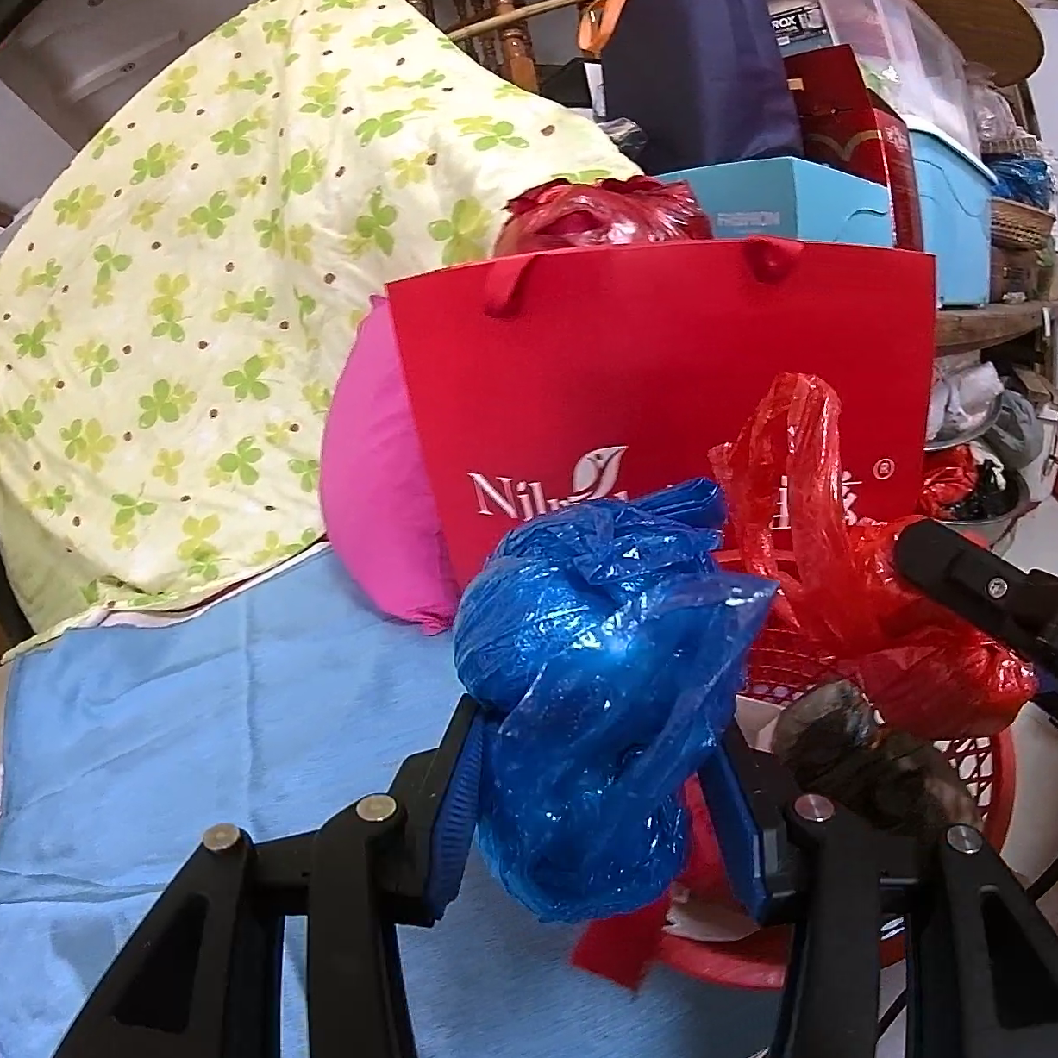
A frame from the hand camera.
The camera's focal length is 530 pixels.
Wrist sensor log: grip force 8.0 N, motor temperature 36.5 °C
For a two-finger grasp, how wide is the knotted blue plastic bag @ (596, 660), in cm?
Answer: About 5.8 cm.
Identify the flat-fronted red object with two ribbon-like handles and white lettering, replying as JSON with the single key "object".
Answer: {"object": "paper shopping bag"}
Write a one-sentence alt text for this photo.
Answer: A black two-fingered gripper holds a bundled plastic bag in front of a large paper shopping bag in a cluttered room.
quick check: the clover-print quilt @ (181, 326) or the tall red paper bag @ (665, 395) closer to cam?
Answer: The tall red paper bag.
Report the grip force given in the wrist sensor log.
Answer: The grip force is 8.0 N.
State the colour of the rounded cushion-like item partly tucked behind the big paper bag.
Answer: It is bright pink.
